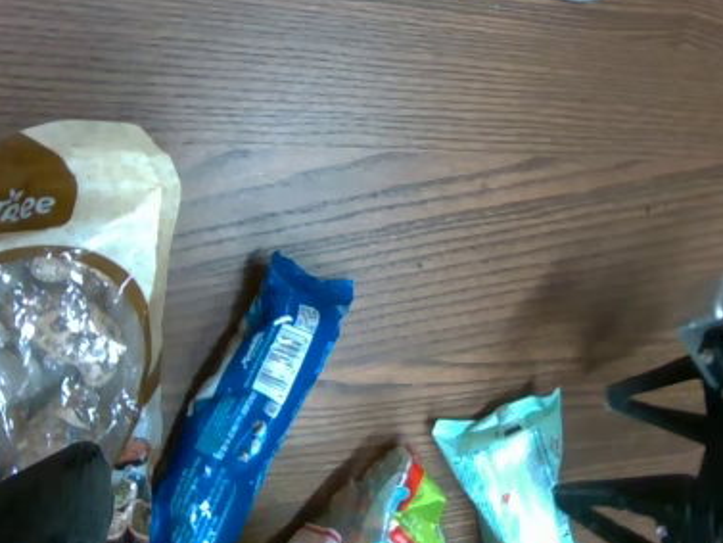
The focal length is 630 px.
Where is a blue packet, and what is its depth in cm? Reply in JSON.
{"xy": [242, 411], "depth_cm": 29.3}
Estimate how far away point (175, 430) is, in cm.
31.5
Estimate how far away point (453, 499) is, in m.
0.381
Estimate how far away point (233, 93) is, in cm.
31.8
